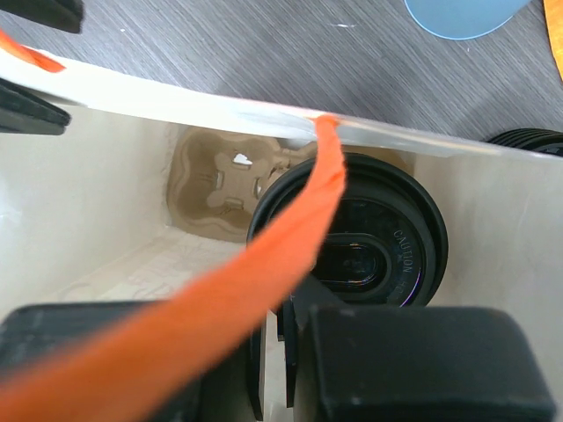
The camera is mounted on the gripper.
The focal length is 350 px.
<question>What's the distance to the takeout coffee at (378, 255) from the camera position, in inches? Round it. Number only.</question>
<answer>6</answer>
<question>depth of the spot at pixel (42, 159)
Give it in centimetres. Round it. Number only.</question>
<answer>18</answer>
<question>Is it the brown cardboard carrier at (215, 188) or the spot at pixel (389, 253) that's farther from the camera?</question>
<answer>brown cardboard carrier at (215, 188)</answer>
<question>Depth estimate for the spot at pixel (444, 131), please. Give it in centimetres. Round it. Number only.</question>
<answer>31</answer>
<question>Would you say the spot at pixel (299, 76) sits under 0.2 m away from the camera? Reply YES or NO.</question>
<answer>NO</answer>
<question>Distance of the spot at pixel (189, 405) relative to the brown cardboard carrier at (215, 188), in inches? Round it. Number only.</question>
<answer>12</answer>
